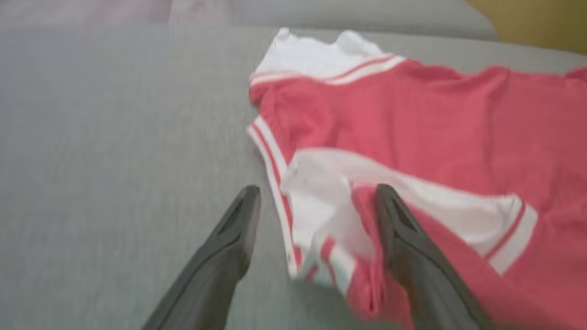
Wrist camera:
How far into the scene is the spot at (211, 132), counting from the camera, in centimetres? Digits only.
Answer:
20.5
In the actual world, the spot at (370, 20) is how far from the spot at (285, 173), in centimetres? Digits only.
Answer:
48.6
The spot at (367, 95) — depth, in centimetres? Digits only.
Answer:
23.8
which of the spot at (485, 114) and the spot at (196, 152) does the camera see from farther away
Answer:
spot at (485, 114)
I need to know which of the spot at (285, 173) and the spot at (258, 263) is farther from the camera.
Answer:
spot at (285, 173)
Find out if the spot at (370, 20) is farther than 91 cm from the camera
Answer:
no
